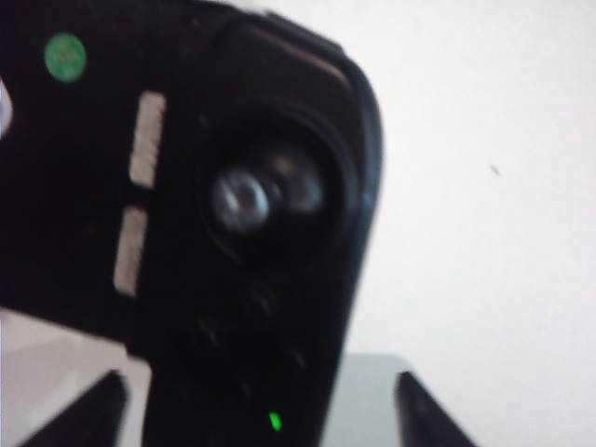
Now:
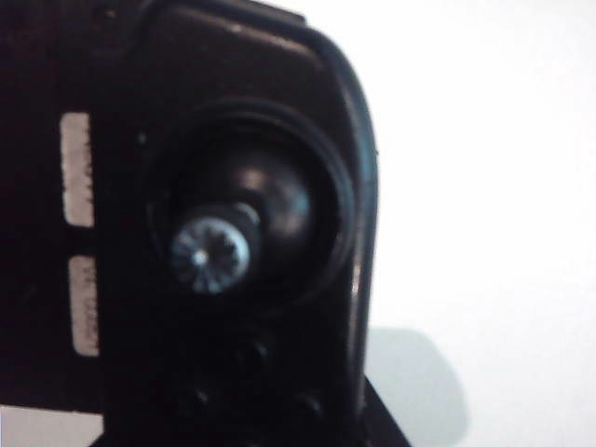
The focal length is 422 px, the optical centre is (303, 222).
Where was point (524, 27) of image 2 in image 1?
out of view
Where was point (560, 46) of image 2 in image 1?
out of view
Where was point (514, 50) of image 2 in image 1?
out of view
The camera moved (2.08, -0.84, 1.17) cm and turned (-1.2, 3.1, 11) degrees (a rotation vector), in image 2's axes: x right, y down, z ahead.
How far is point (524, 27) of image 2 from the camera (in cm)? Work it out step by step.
In image 1: out of view, so can't triangulate
Depth ≈ 8.8 cm
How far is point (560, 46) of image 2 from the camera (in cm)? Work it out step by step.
In image 1: out of view, so can't triangulate
Depth ≈ 8.8 cm
